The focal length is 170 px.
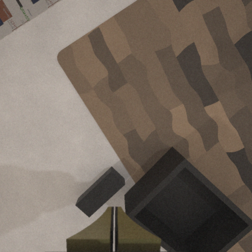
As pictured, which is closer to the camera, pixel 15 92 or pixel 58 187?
pixel 15 92

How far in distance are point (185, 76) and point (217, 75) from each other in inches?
1.65

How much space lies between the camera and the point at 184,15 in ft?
0.702

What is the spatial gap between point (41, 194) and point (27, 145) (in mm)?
76

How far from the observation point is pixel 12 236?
25.6 centimetres

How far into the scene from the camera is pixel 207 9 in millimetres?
214

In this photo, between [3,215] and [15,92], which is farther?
[3,215]

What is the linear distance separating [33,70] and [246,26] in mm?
280

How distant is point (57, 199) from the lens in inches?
9.81

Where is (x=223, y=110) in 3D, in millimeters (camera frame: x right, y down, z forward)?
(133, -21, 236)

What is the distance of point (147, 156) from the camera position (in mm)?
243

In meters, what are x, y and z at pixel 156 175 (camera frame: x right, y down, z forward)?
(0.039, 0.064, 0.216)

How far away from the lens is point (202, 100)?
9.16 inches

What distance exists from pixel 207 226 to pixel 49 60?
0.322 m

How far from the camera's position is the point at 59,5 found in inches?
8.15

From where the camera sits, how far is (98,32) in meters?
0.213

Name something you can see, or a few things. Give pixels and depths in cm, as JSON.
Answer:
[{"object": "tray", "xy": [185, 208], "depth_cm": 25.5}, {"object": "block", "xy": [100, 192], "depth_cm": 23.1}]
